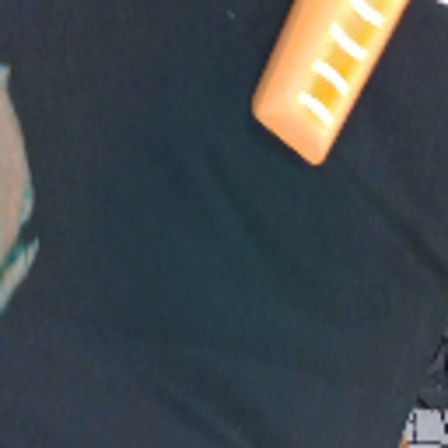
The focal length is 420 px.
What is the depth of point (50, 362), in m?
0.316
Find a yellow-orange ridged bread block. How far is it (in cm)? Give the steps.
Position in the image: (327, 50)
Edges: (279, 40), (362, 84)
Size in pixels = √((362 - 279)² + (84 - 40)²) = 94 px
Actual size ≈ 4.9 cm
Depth = focal length · actual size / size in pixels = 420 · 4.9 / 94 = 21.9 cm
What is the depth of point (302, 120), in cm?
23.8
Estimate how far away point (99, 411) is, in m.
0.334
